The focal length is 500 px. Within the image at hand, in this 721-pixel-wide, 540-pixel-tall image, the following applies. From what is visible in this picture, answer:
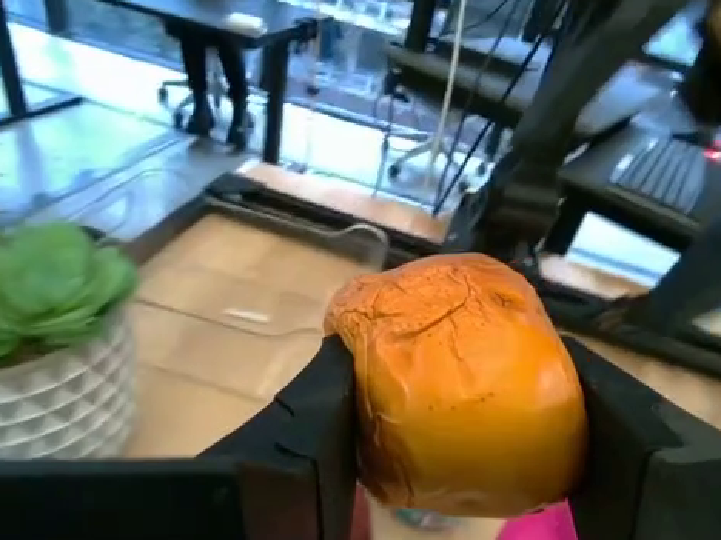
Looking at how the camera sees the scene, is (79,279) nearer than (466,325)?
No

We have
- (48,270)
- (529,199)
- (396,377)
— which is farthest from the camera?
(529,199)

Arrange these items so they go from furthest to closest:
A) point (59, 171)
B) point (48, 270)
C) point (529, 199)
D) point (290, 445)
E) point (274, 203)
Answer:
1. point (59, 171)
2. point (274, 203)
3. point (529, 199)
4. point (48, 270)
5. point (290, 445)

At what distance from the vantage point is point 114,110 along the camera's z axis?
287.4 cm

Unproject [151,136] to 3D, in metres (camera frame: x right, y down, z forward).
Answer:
(-1.091, -0.703, 2.694)

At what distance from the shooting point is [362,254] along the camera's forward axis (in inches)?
25.41

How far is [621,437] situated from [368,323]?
4.8 centimetres

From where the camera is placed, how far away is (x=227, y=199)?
0.670 metres

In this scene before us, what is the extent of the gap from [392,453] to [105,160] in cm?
267.4

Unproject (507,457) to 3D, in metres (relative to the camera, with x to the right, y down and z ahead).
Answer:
(0.024, 0.030, 0.079)

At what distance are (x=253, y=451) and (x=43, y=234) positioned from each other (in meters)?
0.308

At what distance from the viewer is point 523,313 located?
0.301 feet

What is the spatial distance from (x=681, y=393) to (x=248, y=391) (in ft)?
1.506

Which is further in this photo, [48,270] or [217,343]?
[217,343]

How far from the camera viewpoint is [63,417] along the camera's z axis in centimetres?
31.6

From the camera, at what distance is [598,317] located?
0.573 metres

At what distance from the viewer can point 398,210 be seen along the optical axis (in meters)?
0.741

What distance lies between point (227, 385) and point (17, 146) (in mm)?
2491

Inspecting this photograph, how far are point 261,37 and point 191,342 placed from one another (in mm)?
1478

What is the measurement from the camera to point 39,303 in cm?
27.2

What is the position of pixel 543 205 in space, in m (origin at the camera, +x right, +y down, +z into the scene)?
(0.171, -0.060, 0.455)

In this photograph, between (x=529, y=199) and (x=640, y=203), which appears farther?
(x=640, y=203)

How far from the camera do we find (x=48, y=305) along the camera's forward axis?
274 millimetres
